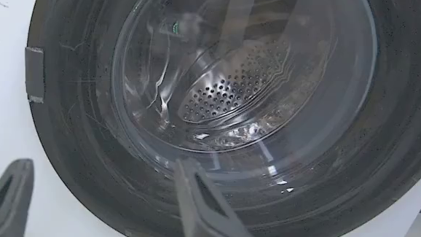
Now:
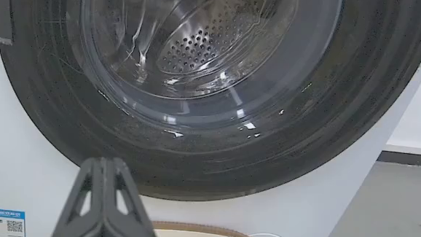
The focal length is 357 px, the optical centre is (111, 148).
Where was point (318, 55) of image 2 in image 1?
[352, 113]
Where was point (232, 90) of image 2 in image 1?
[261, 144]
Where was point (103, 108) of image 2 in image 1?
[130, 163]
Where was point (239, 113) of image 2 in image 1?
[271, 170]
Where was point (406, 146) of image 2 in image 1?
out of view
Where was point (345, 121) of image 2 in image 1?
[383, 182]
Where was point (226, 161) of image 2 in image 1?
[258, 220]
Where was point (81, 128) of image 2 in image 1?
[108, 184]
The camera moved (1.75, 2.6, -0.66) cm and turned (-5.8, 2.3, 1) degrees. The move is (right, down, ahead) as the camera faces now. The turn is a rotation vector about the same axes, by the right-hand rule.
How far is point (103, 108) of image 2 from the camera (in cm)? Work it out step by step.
Match in image 1: (130, 163)
Lens distortion: small
Without the rotation = (130, 163) rotated by (5.8, -2.3, -1) degrees = (116, 127)
Shift in y = 127 − 108 = 19 px
Pixels from centre = 127 − 148 = -21 px
Depth = (focal length × move down − pixels from centre × move ahead) ÷ shift = (357 × 2.6 − (-21) × (-0.66)) ÷ 19 = (928.2 − 13.86) ÷ 19 = 914.34 ÷ 19 = 48.1 cm
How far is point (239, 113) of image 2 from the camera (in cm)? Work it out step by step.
Match in image 1: (271, 170)
Lens distortion: small
Without the rotation = (271, 170) rotated by (5.8, -2.3, -1) degrees = (254, 131)
Shift in y = 131 − 113 = 18 px
Pixels from centre = 131 − 148 = -17 px
Depth = (focal length × move down − pixels from centre × move ahead) ÷ shift = (357 × 2.6 − (-17) × (-0.66)) ÷ 18 = (928.2 − 11.22) ÷ 18 = 916.98 ÷ 18 = 50.9 cm
